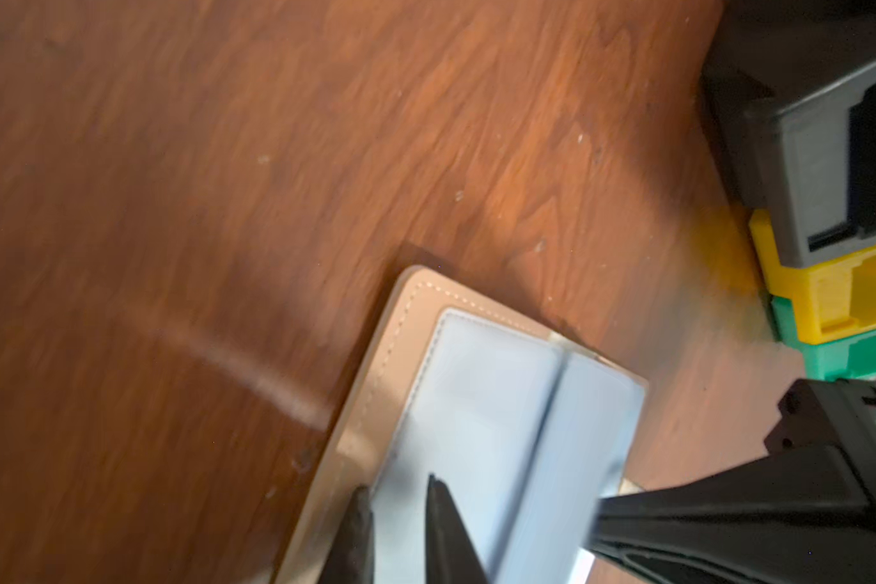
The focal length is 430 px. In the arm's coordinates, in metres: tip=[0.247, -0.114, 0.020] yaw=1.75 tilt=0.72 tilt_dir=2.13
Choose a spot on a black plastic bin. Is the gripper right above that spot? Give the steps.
Black plastic bin: at (868, 54)
Spot straight below the gripper: (388, 477)
Error right in the image ≈ 0.145 m
Error up in the image ≈ 0.096 m
Image right, in the arm's axes = (cos(yaw), sin(yaw)) = (cos(1.75), sin(1.75)) = (-0.178, 0.984)
Image up, in the arm's axes = (-sin(yaw), cos(yaw)) = (-0.984, -0.178)
Move = error right × image right + error up × image up = 0.145 × (-0.178, 0.984) + 0.096 × (-0.984, -0.178) = (-0.120, 0.126) m
Target = tip + move = (0.247, -0.114) + (-0.120, 0.126) = (0.127, 0.012) m
Distance to move = √((-0.120)² + 0.126²) = 0.174 m
Lined up (within 0.02 m)? 0.174 ≥ 0.02, so no
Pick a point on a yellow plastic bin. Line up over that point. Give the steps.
Yellow plastic bin: at (846, 293)
Spot straight below the gripper: (388, 477)
Error right in the image ≈ 0.292 m
Error up in the image ≈ -0.007 m (measured parallel to the ground, though from here the point appears above the landing spot)
Image right, in the arm's axes = (cos(yaw), sin(yaw)) = (cos(1.75), sin(1.75)) = (-0.178, 0.984)
Image up, in the arm's axes = (-sin(yaw), cos(yaw)) = (-0.984, -0.178)
Move = error right × image right + error up × image up = 0.292 × (-0.178, 0.984) + (-0.007) × (-0.984, -0.178) = (-0.045, 0.289) m
Target = tip + move = (0.247, -0.114) + (-0.045, 0.289) = (0.202, 0.175) m
Distance to move = √((-0.045)² + 0.289²) = 0.292 m
Lined up before the move (within 0.02 m)? 0.292 ≥ 0.02, so no
